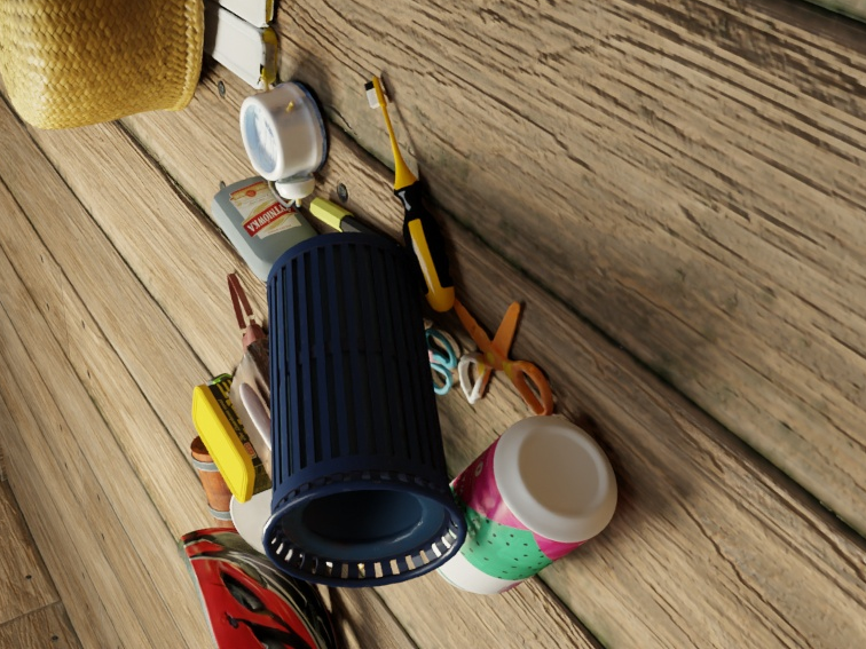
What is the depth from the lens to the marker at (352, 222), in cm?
93.5
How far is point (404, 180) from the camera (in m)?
0.818
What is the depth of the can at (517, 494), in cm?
76.0
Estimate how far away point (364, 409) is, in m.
0.732
